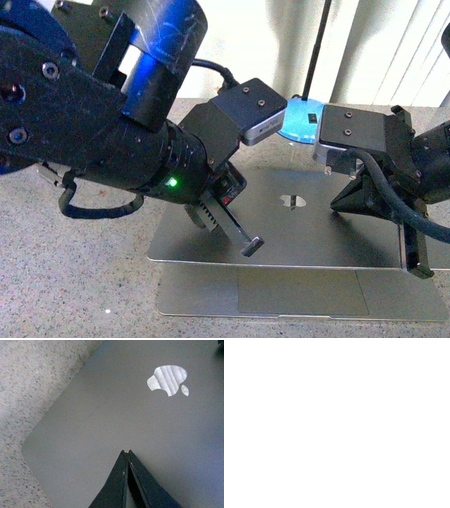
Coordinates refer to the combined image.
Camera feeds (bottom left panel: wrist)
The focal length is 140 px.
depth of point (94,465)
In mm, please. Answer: Roughly 127 millimetres.
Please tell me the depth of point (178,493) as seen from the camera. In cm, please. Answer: Somewhere near 8.8 centimetres.
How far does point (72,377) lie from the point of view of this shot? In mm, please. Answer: That's 183 millimetres.
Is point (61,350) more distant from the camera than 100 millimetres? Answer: Yes
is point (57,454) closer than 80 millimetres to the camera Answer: No
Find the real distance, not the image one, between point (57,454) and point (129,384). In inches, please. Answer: Approximately 4.2 inches.
